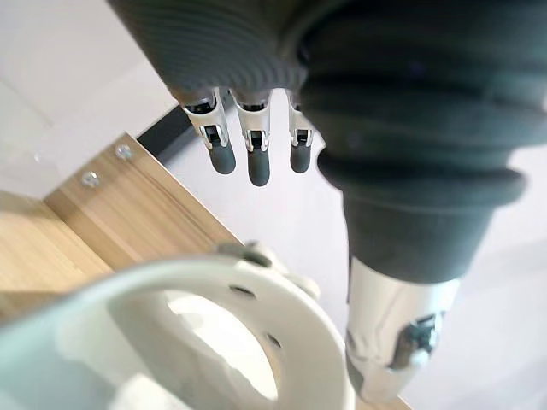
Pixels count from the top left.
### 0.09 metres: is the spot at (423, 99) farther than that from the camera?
No.

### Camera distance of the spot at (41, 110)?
0.224 metres.

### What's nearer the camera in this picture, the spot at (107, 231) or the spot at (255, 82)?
The spot at (255, 82).

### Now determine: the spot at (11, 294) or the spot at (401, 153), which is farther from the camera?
The spot at (11, 294).

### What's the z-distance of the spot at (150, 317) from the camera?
0.097 metres.

